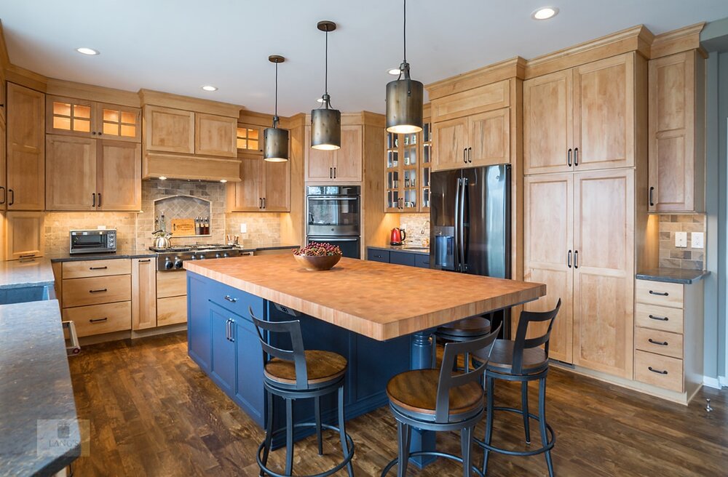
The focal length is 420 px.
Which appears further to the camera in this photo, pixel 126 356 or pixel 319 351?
pixel 126 356

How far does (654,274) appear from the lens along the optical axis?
302cm

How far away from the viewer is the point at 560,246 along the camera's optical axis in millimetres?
3467

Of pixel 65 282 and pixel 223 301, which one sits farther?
pixel 65 282

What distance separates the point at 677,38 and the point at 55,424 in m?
4.00

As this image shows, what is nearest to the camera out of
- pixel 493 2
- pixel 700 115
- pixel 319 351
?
pixel 319 351

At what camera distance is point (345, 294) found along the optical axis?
1930 millimetres

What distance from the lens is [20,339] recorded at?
4.22 feet

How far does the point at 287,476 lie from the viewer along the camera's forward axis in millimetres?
1866

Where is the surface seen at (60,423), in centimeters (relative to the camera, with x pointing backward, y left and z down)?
(-74, 53, 32)

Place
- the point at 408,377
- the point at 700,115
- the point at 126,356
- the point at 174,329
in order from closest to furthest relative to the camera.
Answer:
1. the point at 408,377
2. the point at 700,115
3. the point at 126,356
4. the point at 174,329

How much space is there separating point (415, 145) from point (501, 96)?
1.61m

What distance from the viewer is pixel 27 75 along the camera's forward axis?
3.86 meters

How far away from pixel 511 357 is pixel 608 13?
7.68ft

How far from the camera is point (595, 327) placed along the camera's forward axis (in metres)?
3.26

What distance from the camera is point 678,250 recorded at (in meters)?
3.28

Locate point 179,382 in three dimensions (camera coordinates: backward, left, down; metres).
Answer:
(-3.25, 1.41, 1.10)

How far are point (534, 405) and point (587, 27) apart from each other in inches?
103

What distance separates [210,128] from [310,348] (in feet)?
11.3

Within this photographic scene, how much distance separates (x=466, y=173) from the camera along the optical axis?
392 centimetres

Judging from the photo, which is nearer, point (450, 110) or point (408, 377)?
point (408, 377)

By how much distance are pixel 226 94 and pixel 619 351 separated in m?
4.38

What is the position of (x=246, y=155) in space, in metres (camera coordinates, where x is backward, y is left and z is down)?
(-5.41, 1.50, -1.06)
